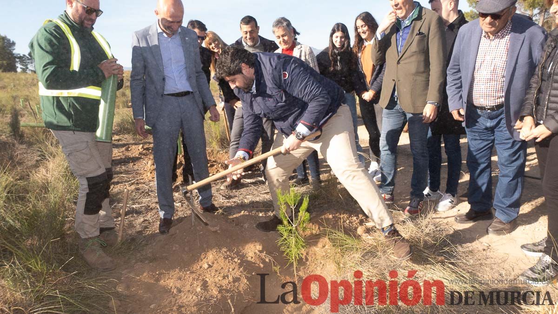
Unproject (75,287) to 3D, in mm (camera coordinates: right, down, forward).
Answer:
(-1469, 942, 2703)

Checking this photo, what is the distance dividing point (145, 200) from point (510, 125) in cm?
393

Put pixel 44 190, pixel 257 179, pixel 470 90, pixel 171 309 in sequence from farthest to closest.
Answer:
pixel 257 179
pixel 44 190
pixel 470 90
pixel 171 309

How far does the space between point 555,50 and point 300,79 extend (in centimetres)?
180

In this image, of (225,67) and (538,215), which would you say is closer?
(225,67)

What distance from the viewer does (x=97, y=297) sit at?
270 centimetres

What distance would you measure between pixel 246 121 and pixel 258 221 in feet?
3.65

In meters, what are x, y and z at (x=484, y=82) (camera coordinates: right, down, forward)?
(1.78, -0.65, 3.25)

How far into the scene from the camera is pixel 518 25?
3045mm

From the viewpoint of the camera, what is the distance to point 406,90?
3637 mm

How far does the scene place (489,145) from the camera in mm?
3469

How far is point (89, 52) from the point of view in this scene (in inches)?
124

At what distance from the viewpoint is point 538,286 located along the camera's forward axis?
2.64 m

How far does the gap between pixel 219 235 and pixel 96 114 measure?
1483 mm

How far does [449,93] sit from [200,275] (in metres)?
2.79

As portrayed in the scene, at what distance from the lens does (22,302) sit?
240cm

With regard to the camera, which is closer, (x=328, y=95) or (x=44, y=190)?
(x=328, y=95)

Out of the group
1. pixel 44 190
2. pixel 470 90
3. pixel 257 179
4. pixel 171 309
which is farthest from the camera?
pixel 257 179

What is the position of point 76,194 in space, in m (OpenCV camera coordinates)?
(-2.33, 0.43, 4.32)

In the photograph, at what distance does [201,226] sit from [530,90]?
296 cm

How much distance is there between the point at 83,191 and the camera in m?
3.09

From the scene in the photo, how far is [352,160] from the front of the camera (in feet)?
9.78
